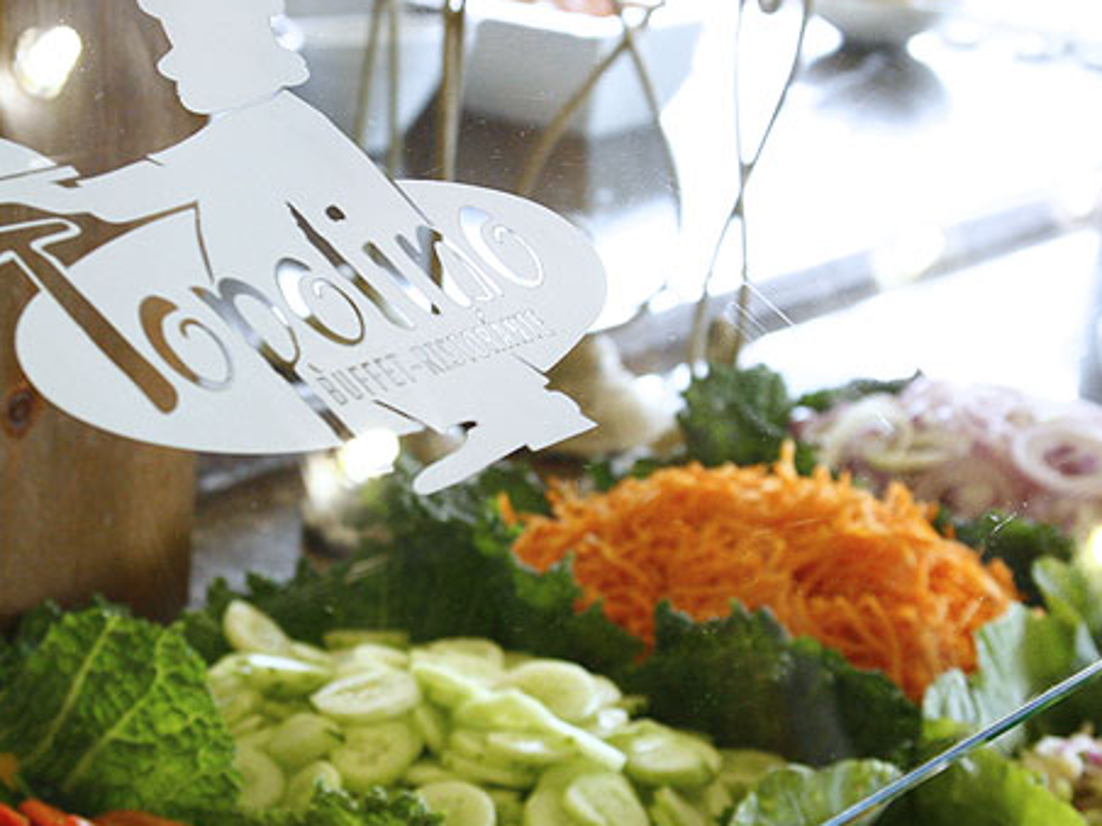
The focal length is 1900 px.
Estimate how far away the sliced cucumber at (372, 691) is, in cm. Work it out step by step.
Opposite edges: (314, 708), (418, 684)
True size ≈ 6.1 cm
Apparent size = √((418 − 314)² + (708 − 684)²) = 107 px
Distance = focal length × true size ÷ apparent size = 1900 × 6.1 ÷ 107 = 108.3 cm
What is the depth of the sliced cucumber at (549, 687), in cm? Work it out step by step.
Opposite edges: (524, 662), (597, 711)
True size ≈ 5.4 cm
Apparent size = √((597 − 524)² + (711 − 662)²) = 88 px
Distance = focal length × true size ÷ apparent size = 1900 × 5.4 ÷ 88 = 116.6 cm
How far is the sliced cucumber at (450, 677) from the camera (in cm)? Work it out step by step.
Opposite edges: (411, 669), (489, 694)
True size ≈ 4.9 cm
Apparent size = √((489 − 411)² + (694 − 669)²) = 82 px
Distance = focal length × true size ÷ apparent size = 1900 × 4.9 ÷ 82 = 113.5 cm
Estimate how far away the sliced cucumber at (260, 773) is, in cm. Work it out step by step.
Opposite edges: (255, 745), (255, 809)
True size ≈ 3.5 cm
Apparent size = 809 − 745 = 64 px
Distance = focal length × true size ÷ apparent size = 1900 × 3.5 ÷ 64 = 103.9 cm
